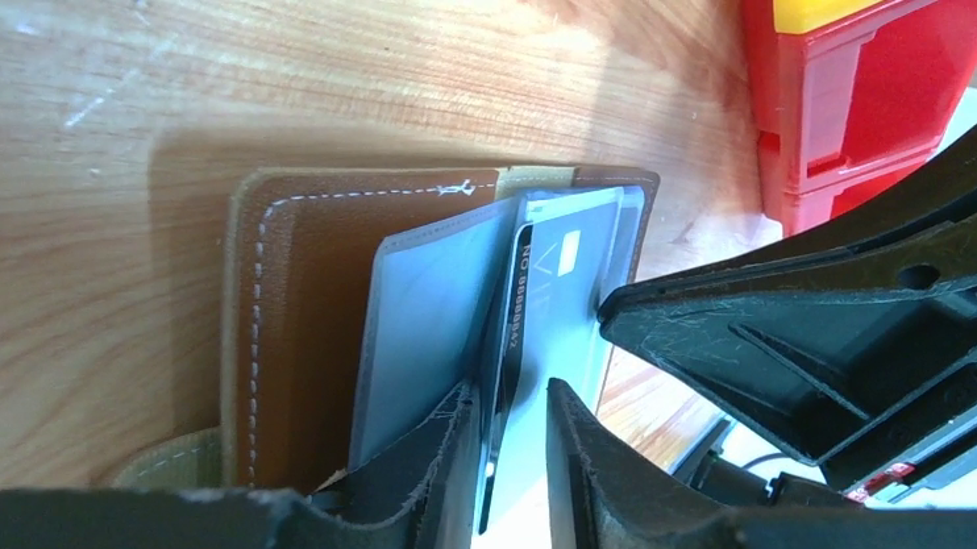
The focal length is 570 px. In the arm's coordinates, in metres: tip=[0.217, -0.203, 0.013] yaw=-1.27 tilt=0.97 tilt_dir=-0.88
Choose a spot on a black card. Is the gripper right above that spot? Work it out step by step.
Black card: pixel (516, 310)
Going straight down, the gripper lands at: (510, 388)
Error right in the picture ≈ -0.001 m
Error up in the picture ≈ 0.024 m
Picture right, in the arm's axes = (cos(yaw), sin(yaw)) = (cos(-1.27), sin(-1.27)) = (0.296, -0.955)
Picture up, in the arm's axes = (-sin(yaw), cos(yaw)) = (0.955, 0.296)
Move = error right × picture right + error up × picture up = -0.001 × (0.296, -0.955) + 0.024 × (0.955, 0.296) = (0.023, 0.008) m
Goal = tip + move = (0.217, -0.203) + (0.023, 0.008) = (0.240, -0.195) m
Distance to move = √(0.023² + 0.008²) = 0.024 m
Lined up (within 0.02 m)? 0.024 ≥ 0.02, so no
